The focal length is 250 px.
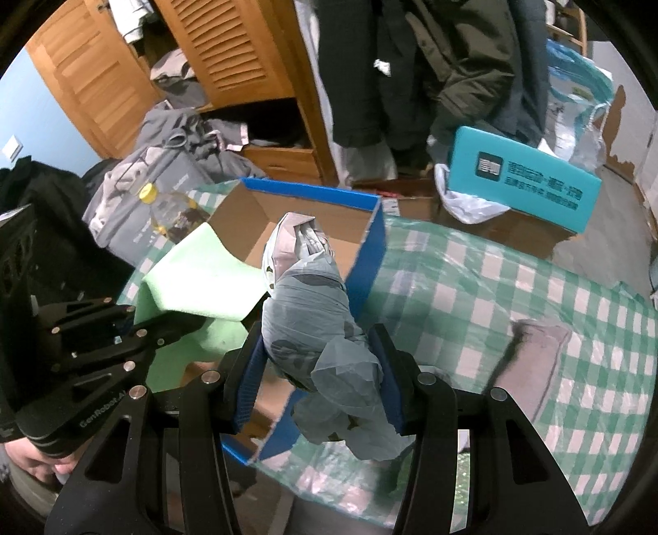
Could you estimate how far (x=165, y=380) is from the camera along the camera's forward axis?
6.05 inches

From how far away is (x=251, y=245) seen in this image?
434 mm

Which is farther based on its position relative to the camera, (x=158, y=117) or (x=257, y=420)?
(x=158, y=117)

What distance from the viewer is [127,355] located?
0.102 metres

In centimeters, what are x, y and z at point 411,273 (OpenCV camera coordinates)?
(12.4, 1.0, 32.3)

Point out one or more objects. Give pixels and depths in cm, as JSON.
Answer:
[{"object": "foam sheet", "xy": [193, 272], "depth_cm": 13.9}, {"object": "green checked cloth", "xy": [514, 296], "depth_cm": 27.5}, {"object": "crumpled grey plastic bag", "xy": [309, 313], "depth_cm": 9.8}]

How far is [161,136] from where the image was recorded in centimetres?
69.0

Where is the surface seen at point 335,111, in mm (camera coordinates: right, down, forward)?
(38, -354, 505)

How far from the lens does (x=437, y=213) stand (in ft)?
2.150

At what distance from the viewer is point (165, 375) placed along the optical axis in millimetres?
152

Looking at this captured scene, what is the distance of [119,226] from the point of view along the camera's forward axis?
478mm

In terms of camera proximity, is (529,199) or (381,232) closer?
(381,232)

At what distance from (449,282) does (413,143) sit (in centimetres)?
35.5

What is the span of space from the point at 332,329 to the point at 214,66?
2.961 ft

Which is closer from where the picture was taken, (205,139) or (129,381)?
(129,381)

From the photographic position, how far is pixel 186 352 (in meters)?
0.162

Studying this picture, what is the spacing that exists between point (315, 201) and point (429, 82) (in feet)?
1.374

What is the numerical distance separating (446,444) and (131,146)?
1323 mm
